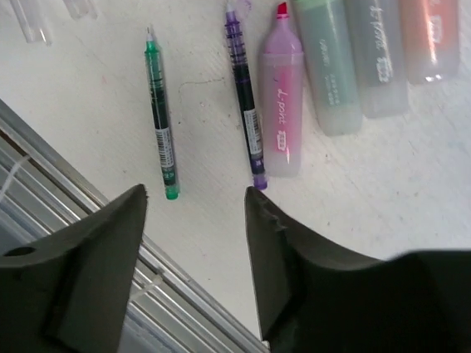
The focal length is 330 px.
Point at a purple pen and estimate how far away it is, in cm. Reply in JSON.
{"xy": [235, 36], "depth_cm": 18.9}
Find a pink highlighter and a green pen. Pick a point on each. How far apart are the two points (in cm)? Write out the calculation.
Pink highlighter: pixel (283, 60), depth ≈ 17.8 cm
Green pen: pixel (155, 79), depth ≈ 21.2 cm
Offset in the image plane ≈ 7.6 cm
Depth offset = 21.2 - 17.8 = 3.4 cm
Total distance = √(offset in the image plane² + depth offset²) = √(7.6² + 3.4²) = 8.3 cm
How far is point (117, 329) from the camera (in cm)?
11.0
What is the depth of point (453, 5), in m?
0.149
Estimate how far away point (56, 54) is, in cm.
23.0
